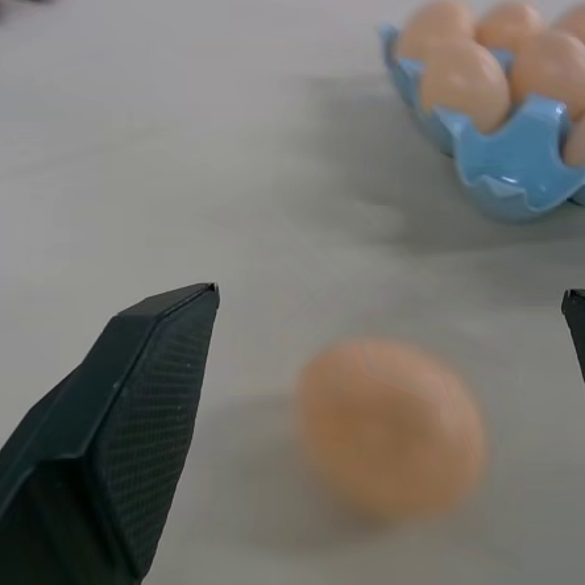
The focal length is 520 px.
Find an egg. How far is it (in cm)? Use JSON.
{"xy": [389, 420], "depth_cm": 12.1}
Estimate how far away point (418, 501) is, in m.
0.123
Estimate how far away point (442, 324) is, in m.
0.177
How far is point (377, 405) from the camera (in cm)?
12.2
